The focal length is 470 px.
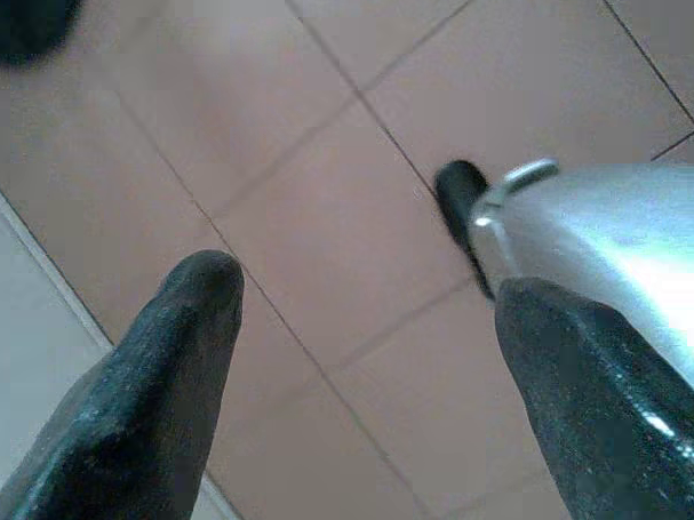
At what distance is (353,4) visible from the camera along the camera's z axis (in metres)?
0.600

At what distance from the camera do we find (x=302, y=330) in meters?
0.726

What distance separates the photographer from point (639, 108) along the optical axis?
548 millimetres

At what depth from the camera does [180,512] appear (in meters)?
0.069

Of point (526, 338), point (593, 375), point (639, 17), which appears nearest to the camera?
point (593, 375)

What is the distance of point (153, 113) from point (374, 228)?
1.263 ft

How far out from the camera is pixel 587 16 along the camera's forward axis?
1.776ft

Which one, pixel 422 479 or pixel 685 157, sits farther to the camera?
pixel 422 479

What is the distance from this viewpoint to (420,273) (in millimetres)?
660

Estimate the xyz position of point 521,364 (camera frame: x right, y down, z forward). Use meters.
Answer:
(0.034, 0.020, 0.092)

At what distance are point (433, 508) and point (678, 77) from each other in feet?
2.247

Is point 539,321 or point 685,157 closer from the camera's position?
point 539,321

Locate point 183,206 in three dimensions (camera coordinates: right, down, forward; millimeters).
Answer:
(-257, -85, 730)

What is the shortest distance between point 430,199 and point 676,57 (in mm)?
320

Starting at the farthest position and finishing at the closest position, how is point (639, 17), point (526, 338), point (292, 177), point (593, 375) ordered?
point (292, 177) → point (639, 17) → point (526, 338) → point (593, 375)

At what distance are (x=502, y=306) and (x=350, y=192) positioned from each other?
56.6 centimetres

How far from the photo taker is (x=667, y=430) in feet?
0.186

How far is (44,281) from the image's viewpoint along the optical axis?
0.753 m

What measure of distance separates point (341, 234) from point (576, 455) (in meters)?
0.607

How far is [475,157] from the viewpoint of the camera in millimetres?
605

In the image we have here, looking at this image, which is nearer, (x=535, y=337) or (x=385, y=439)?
(x=535, y=337)

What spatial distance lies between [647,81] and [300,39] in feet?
1.422

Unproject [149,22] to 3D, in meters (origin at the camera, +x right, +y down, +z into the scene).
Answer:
(-0.294, -0.353, 0.681)
